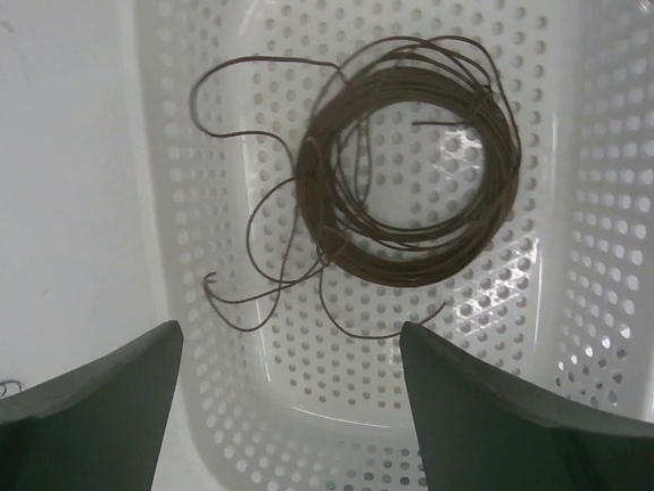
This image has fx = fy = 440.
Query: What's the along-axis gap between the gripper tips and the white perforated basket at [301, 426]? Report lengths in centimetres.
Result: Estimated 3.8 cm.
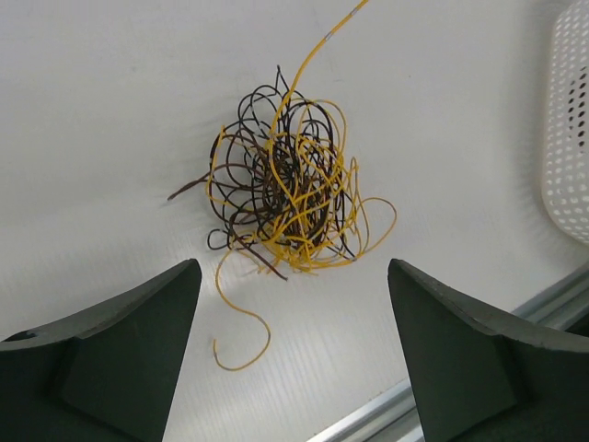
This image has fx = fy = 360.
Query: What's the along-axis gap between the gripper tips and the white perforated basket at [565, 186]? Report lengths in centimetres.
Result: Estimated 18.7 cm.
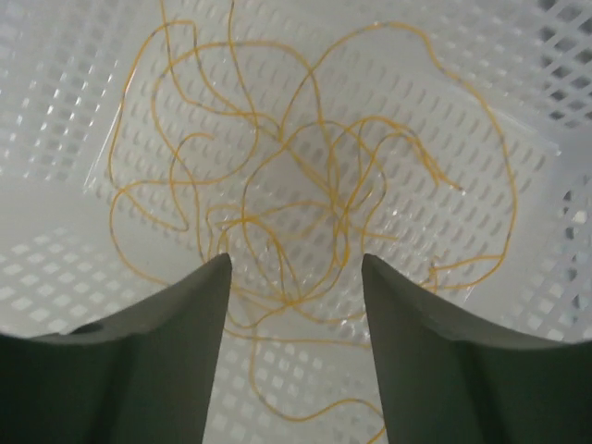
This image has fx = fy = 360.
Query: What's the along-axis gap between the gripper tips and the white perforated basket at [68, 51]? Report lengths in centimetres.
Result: Estimated 12.9 cm.
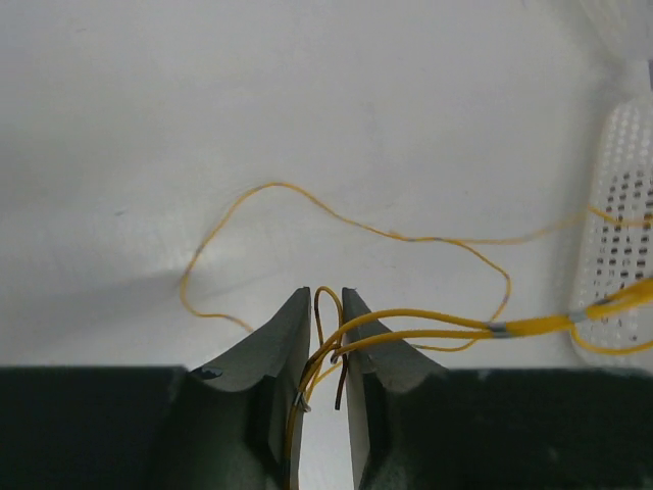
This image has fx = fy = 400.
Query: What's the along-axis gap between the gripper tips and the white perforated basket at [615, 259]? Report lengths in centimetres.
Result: Estimated 15.9 cm.
